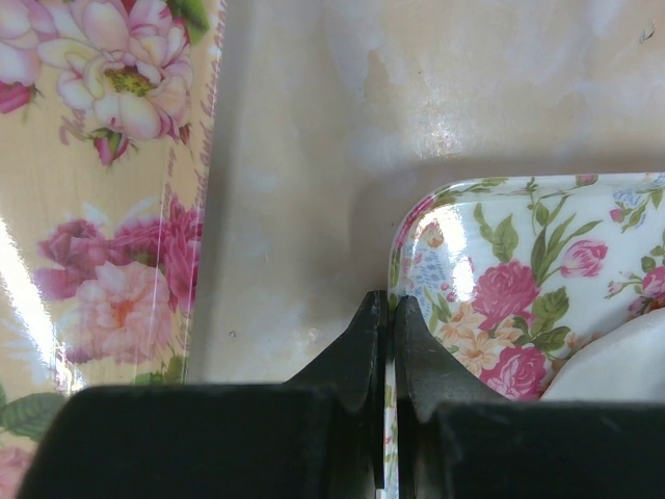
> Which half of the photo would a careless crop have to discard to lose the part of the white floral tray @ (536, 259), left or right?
right
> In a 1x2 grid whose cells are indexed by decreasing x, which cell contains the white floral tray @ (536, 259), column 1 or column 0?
column 0
